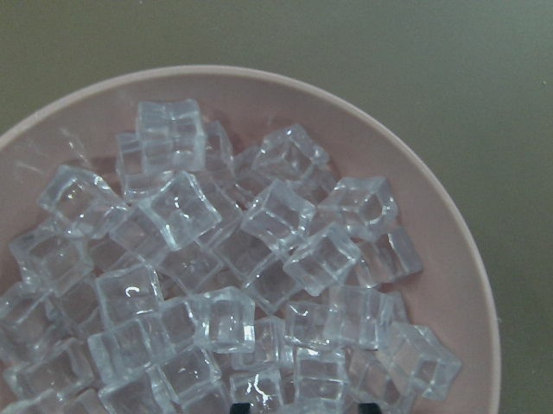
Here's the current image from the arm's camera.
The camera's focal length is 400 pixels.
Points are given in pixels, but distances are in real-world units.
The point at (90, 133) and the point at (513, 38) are 289 mm apart.
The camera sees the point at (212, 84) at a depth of 148 mm.
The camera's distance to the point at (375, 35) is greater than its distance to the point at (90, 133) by 116 mm.
